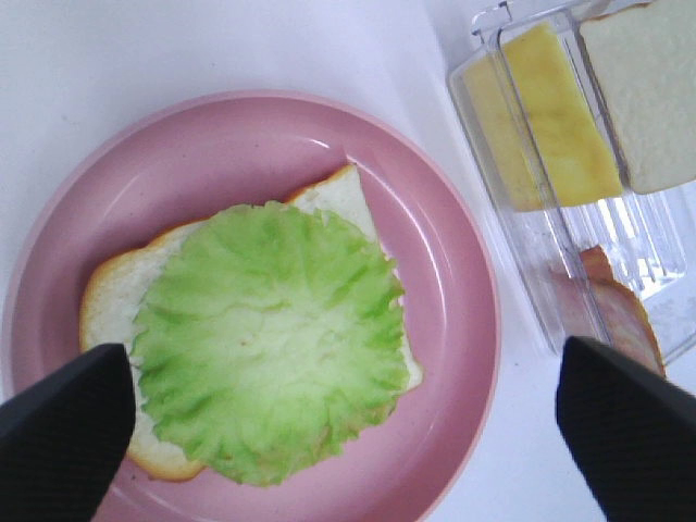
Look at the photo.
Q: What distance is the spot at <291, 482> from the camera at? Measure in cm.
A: Somewhere near 24.6 cm.
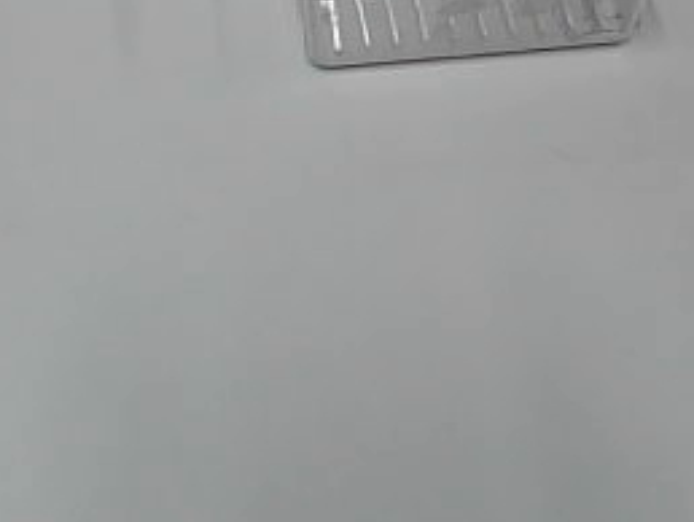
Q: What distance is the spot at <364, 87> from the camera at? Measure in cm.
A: Somewhere near 47.4 cm.
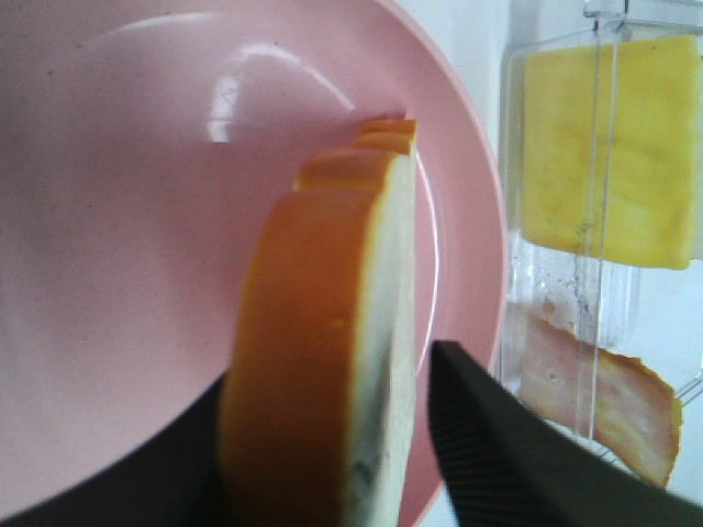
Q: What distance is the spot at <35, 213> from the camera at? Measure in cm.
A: Somewhere near 13.1 cm.
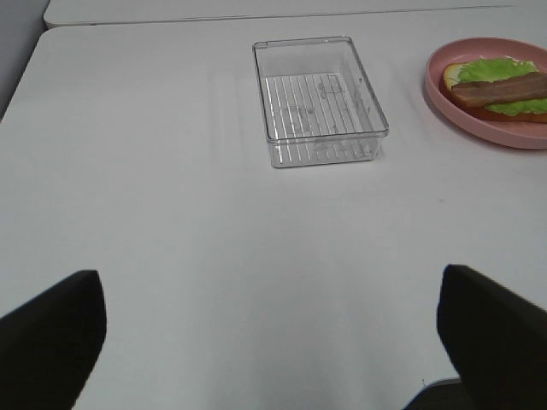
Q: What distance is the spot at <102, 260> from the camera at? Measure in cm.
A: Somewhere near 40.4 cm.
